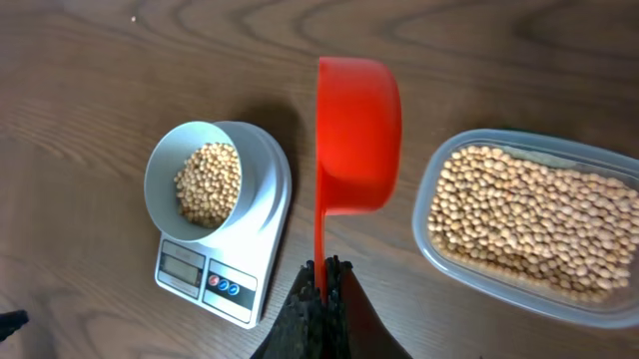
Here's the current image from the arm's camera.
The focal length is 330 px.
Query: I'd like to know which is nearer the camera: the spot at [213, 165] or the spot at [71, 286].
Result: Pretty sure it's the spot at [213, 165].
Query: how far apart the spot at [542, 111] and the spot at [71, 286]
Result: 63.9 centimetres or so.
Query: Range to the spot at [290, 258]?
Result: I'd say 36.2 centimetres.
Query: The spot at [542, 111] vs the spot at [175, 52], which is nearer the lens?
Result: Looks like the spot at [542, 111].
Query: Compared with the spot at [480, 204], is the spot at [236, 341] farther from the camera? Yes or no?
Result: Yes.
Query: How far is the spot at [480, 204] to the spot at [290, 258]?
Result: 20.4 centimetres
